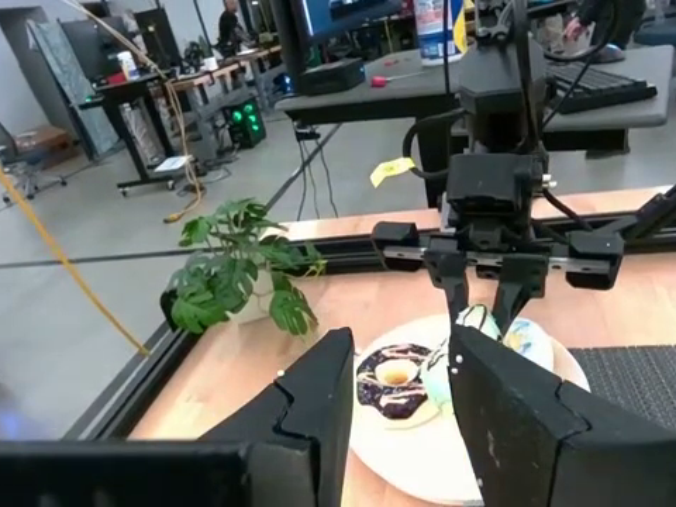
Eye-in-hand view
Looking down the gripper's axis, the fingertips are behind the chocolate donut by 8.0 in.
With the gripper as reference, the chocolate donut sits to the right.
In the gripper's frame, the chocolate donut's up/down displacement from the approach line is 6.8 in down.
